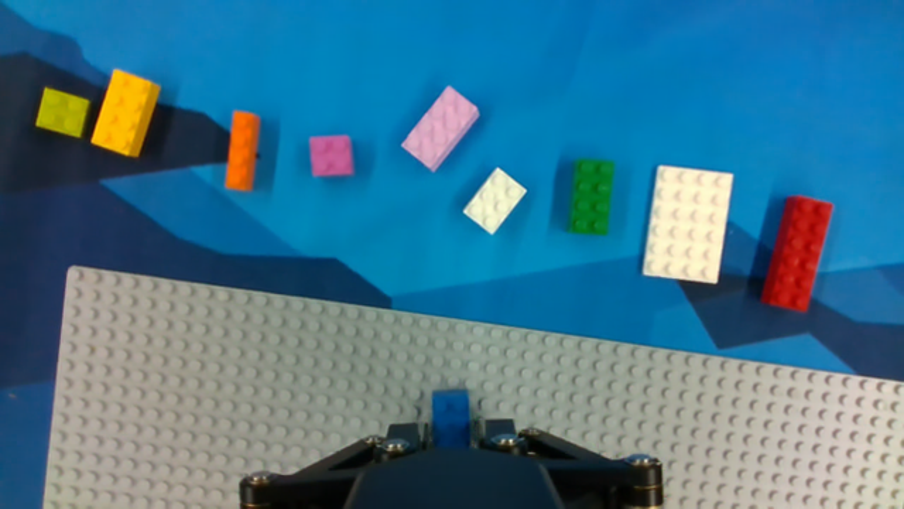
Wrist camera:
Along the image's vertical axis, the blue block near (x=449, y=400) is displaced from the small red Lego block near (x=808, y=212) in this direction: down.
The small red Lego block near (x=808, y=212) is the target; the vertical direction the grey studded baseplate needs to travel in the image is up.
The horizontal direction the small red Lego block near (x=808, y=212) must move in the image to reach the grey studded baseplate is left.
